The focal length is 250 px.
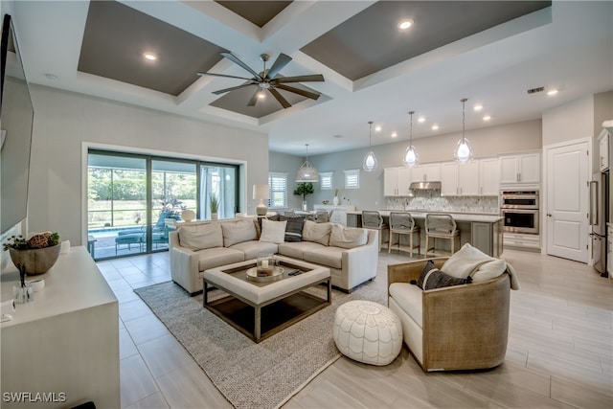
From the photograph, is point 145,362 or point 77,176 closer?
point 145,362

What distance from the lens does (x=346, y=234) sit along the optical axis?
156 inches

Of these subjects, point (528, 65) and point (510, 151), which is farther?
point (510, 151)

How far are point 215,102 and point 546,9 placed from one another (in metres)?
4.97

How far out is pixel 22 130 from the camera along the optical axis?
1.84m

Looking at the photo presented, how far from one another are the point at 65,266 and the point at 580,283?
6.27 m

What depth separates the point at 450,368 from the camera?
184 centimetres

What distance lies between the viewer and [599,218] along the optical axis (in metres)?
4.24

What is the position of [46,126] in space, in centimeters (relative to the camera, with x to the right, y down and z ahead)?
(-410, -122, 400)

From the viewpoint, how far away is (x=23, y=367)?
114 centimetres

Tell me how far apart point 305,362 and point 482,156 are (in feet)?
22.5

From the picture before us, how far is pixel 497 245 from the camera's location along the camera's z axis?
15.9 ft

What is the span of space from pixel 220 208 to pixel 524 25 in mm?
6426

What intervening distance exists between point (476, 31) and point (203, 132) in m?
5.23

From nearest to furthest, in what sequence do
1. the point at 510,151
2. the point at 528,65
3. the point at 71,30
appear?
1. the point at 71,30
2. the point at 528,65
3. the point at 510,151

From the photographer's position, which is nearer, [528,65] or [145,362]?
[145,362]

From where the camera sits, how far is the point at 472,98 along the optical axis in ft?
15.0

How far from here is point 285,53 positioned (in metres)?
3.04

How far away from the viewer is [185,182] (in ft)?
19.6

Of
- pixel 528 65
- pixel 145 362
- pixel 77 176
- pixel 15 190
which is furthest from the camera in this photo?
pixel 77 176

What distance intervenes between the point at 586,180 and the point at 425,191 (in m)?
3.32

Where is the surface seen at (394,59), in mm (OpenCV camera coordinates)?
(1204, -1987, 3484)

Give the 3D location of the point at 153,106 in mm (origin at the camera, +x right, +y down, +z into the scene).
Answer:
(-2948, -1885, 4895)
